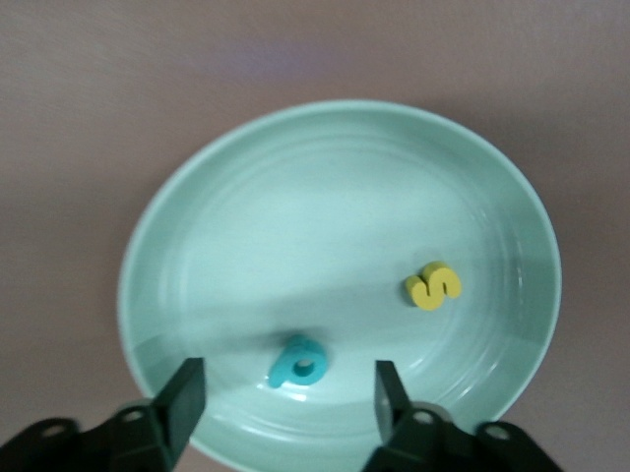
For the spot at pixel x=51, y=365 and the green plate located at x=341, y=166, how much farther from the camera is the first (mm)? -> 30mm
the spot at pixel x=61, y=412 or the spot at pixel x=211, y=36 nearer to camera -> the spot at pixel x=211, y=36
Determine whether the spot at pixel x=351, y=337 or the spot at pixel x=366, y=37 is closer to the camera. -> the spot at pixel x=366, y=37
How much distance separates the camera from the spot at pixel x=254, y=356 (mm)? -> 199mm
